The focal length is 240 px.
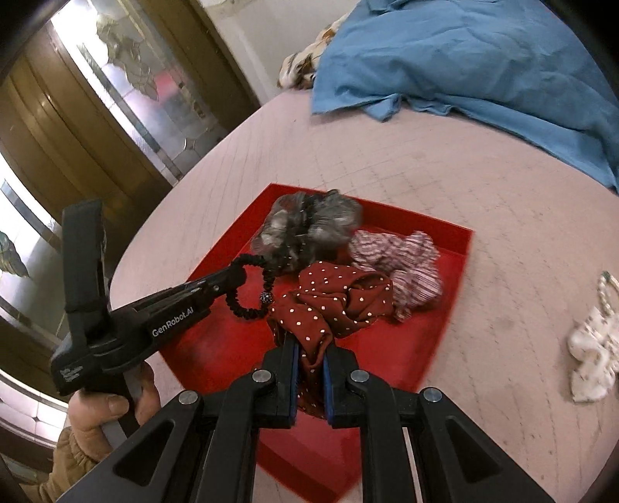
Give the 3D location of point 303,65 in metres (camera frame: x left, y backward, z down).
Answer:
(0.004, -0.473, -0.545)

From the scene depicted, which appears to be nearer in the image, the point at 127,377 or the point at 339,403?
the point at 339,403

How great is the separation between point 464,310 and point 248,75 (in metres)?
1.204

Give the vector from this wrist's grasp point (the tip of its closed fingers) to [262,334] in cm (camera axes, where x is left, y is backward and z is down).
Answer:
(4.0, -8.0, 2.5)

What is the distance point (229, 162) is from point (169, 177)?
522mm

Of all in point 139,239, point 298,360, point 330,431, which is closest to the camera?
point 298,360

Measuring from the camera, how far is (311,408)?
101 mm

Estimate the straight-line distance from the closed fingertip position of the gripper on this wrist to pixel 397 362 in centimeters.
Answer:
8.1

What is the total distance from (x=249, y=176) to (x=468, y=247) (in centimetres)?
35.9

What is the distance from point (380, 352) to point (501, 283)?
128mm

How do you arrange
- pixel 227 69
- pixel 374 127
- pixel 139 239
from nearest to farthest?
pixel 374 127 < pixel 139 239 < pixel 227 69

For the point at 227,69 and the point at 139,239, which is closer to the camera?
the point at 139,239

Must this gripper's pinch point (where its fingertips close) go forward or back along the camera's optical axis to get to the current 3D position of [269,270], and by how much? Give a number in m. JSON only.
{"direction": "forward", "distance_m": 0.080}

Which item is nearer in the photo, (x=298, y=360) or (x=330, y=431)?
(x=298, y=360)

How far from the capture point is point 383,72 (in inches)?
13.40

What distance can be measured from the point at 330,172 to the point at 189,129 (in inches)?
32.31

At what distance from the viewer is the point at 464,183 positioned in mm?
228

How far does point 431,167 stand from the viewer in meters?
0.259

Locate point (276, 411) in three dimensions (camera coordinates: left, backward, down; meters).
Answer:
(0.009, -0.066, 0.046)

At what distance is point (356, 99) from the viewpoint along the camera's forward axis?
0.402m

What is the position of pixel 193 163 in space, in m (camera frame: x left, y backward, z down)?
(0.475, -0.857, -0.440)

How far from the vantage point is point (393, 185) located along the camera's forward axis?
26.2cm

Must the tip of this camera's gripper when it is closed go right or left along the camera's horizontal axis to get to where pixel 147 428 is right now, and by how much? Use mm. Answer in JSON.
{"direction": "left", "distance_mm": 49}

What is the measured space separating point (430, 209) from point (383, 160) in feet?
0.369

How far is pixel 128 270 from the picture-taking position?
40.8 cm

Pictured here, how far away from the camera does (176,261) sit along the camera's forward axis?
0.331 metres

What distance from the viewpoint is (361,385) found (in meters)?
0.074
